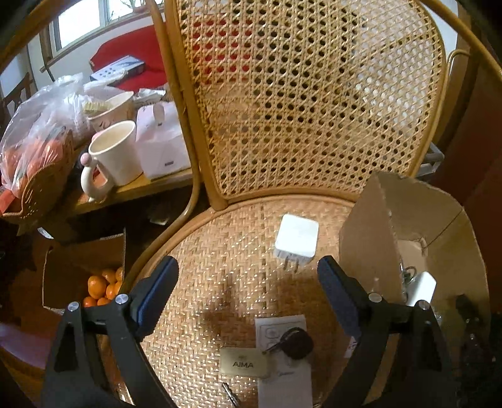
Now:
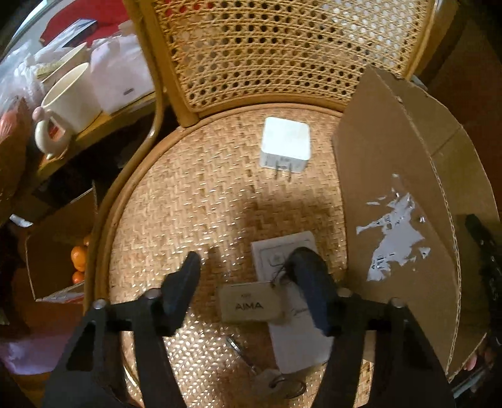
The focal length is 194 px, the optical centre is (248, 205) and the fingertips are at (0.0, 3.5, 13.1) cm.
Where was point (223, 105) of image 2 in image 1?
[249, 194]
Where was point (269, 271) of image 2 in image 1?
[264, 341]
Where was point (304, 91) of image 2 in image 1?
[321, 185]
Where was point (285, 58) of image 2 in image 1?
[306, 156]
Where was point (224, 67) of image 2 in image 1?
[253, 164]
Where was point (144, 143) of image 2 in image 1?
[179, 218]
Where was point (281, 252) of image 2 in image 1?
[277, 329]
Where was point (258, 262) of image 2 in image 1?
[257, 334]
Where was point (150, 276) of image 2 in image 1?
[169, 328]
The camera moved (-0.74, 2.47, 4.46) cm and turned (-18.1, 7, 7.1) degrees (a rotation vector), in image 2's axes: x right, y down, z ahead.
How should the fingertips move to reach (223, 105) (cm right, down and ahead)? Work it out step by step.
In image 1: (249, 194)
Lens distortion: too large to triangulate
Depth by eye ≈ 21.5 cm
Right of the camera ≈ -3.1 cm
Down from the camera ≈ -12.3 cm
From the fingertips = (right, down, depth) - fingertips = (-3.1, -12.3, 21.5) - (0.0, 3.5, 13.1) = (-3.1, -15.8, 8.4) cm
If I closed now, would that point be between the fingertips? no
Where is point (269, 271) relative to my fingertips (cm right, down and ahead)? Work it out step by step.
In image 1: (264, 341)
Lens distortion: too large to triangulate
Depth by eye ≈ 13.7 cm
Right of the camera ≈ 1.5 cm
Down from the camera ≈ 4.9 cm
From the fingertips = (right, down, depth) - fingertips = (1.5, 4.9, 13.7) - (0.0, 3.5, 13.1) = (1.5, 1.4, 0.6) cm
If I closed now, would that point be between the fingertips? maybe
